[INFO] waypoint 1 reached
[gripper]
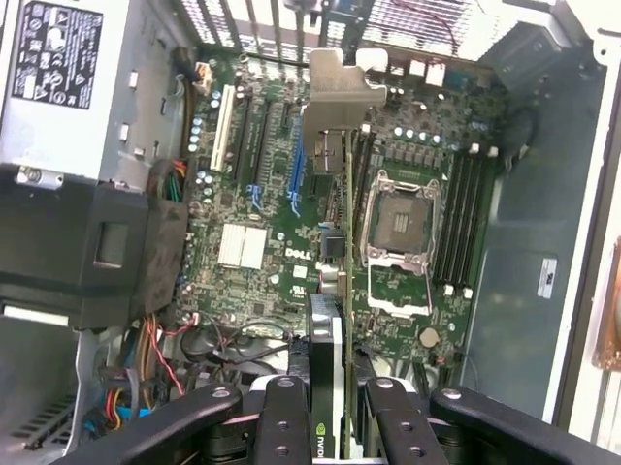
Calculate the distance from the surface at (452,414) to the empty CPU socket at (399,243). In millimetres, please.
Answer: about 315 millimetres
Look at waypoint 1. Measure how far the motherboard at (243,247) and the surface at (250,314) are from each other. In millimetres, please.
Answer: about 72 millimetres
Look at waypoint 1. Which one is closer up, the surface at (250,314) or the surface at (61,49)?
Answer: the surface at (61,49)
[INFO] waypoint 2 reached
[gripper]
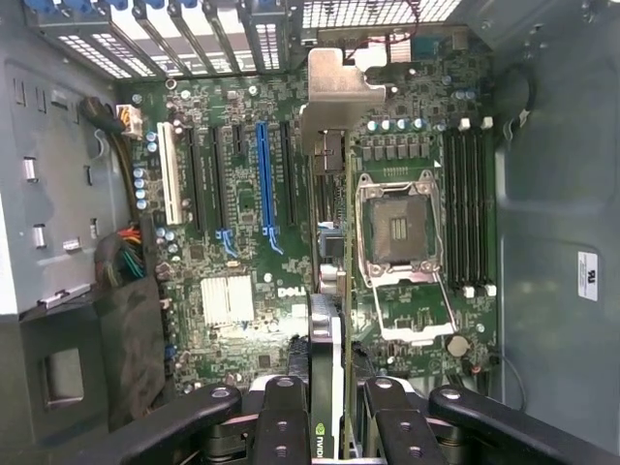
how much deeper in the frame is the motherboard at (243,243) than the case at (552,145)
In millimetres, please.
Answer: about 74 millimetres
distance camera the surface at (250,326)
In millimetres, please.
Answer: about 350 millimetres
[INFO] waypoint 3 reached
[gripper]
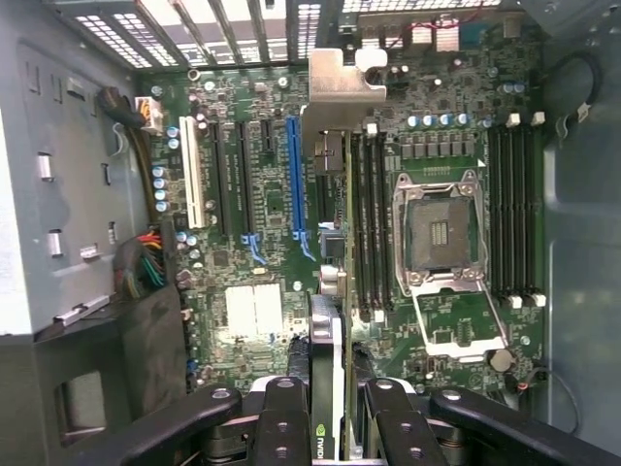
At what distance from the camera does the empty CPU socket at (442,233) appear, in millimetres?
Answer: about 318 millimetres
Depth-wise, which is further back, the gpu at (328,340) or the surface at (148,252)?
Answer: the surface at (148,252)
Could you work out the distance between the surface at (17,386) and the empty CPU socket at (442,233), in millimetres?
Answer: about 292 millimetres
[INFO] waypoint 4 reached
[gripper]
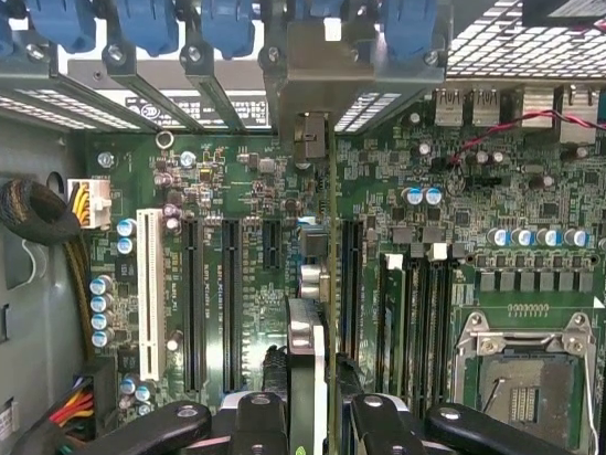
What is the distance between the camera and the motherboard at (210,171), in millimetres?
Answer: about 219 millimetres
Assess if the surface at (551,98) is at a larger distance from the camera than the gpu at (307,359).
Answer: yes
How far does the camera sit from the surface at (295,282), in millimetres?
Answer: about 226 millimetres
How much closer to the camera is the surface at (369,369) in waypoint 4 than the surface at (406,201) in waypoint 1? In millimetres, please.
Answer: 169 millimetres
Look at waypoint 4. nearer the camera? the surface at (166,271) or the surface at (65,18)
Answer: the surface at (65,18)
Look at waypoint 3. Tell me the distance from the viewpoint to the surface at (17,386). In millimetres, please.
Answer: about 169 millimetres
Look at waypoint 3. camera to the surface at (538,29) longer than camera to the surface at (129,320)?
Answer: yes
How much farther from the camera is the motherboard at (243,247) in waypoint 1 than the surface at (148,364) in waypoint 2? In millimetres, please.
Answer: 95 millimetres
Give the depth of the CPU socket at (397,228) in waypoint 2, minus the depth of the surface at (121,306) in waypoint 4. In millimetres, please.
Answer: 123 millimetres
